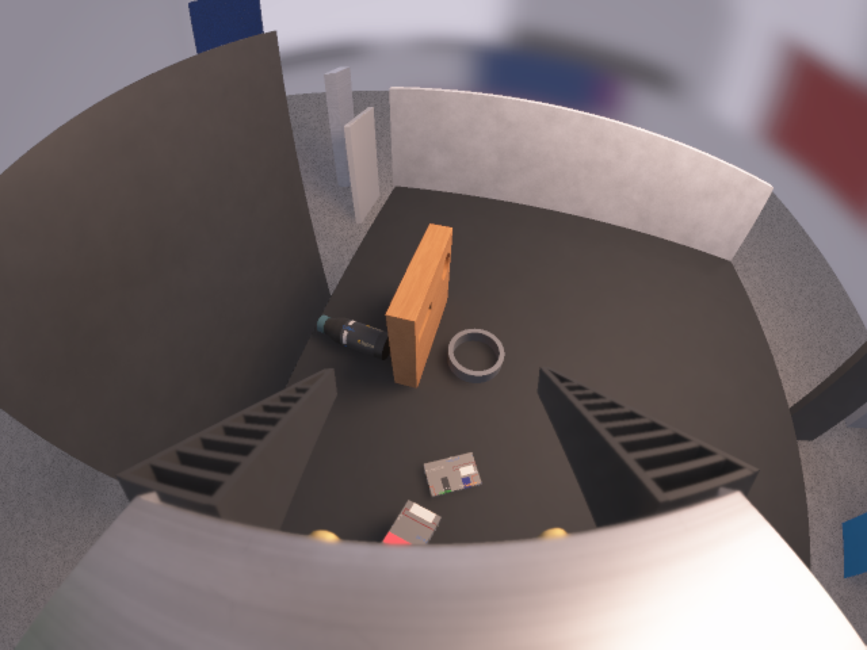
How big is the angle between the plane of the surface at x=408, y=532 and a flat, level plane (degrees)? Approx. 0 degrees
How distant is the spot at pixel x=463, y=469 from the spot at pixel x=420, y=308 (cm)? Approx. 23 centimetres
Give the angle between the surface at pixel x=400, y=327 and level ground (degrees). Approx. 90 degrees
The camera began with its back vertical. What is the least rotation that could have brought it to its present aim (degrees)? Approx. 52 degrees
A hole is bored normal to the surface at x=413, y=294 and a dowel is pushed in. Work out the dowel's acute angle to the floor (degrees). Approx. 90 degrees
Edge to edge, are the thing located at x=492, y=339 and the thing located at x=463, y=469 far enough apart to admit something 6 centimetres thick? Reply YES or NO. YES
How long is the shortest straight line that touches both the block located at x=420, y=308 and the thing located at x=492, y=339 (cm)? Approx. 3 centimetres
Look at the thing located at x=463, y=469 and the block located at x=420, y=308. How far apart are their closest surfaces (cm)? Approx. 12 centimetres
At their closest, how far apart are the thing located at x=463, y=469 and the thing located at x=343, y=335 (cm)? Approx. 18 centimetres
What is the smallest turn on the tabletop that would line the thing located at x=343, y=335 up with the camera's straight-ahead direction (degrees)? Approx. 70 degrees
